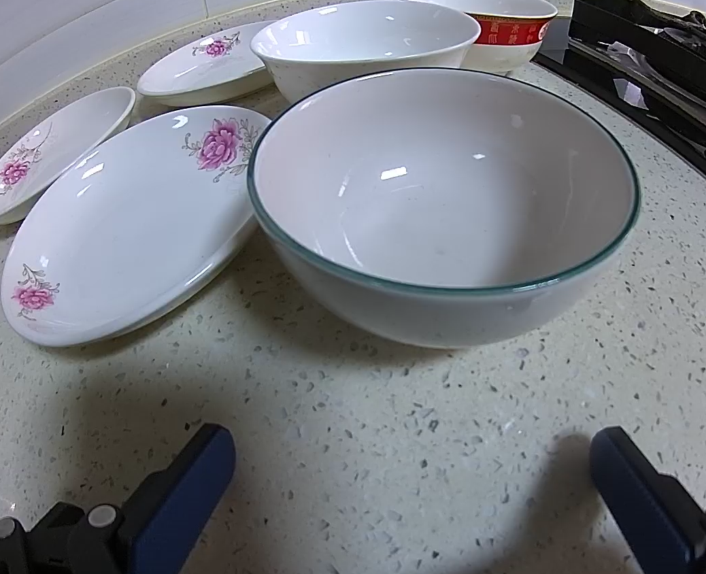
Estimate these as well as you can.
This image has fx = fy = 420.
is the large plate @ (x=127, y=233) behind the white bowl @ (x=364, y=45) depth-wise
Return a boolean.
false
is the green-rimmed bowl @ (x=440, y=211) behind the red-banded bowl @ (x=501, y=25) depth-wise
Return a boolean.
false
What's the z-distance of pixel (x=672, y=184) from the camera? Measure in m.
About 0.181 metres.
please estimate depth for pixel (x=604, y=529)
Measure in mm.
The camera is 90 millimetres from pixel (x=604, y=529).
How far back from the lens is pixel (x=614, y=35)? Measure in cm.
Its depth is about 24.0 centimetres.
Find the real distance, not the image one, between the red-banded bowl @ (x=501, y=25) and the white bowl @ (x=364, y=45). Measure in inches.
Looks like 3.2 inches.
